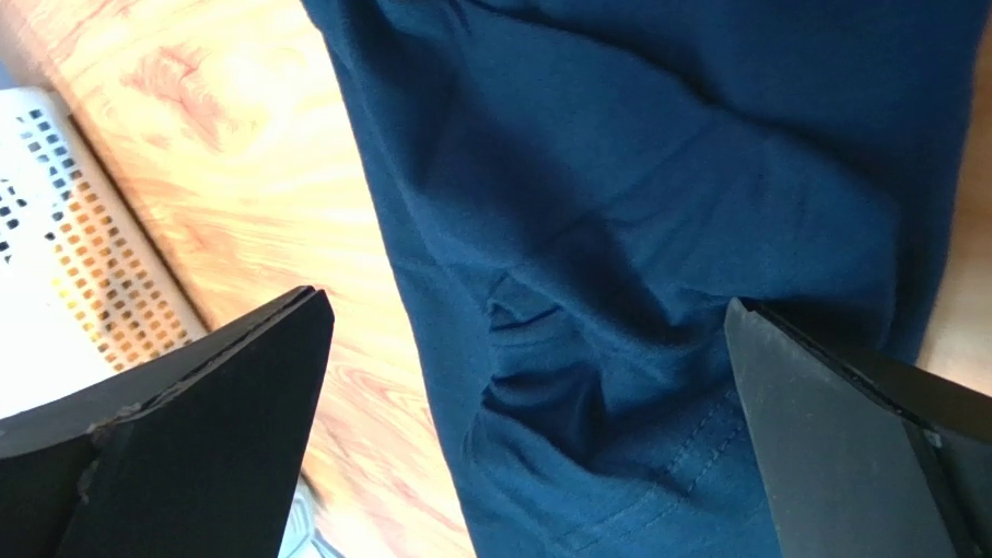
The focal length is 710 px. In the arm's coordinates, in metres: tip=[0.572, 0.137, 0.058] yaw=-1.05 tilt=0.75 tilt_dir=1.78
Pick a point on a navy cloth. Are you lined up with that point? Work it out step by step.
Navy cloth: pixel (648, 15)
Going straight down, the gripper lands at: (541, 283)
Error right in the image ≈ 0.012 m
Error up in the image ≈ 0.059 m
Image right, in the arm's axes = (cos(yaw), sin(yaw)) = (cos(-1.05), sin(-1.05)) = (0.498, -0.867)
Image up, in the arm's axes = (-sin(yaw), cos(yaw)) = (0.867, 0.498)
Move = error right · image right + error up · image up = 0.012 · (0.498, -0.867) + 0.059 · (0.867, 0.498) = (0.057, 0.019) m
Target = tip + move = (0.572, 0.137) + (0.057, 0.019) = (0.629, 0.156) m
Distance to move = √(0.057² + 0.019²) = 0.060 m
Lined up (within 0.02 m)? 0.060 ≥ 0.02, so no
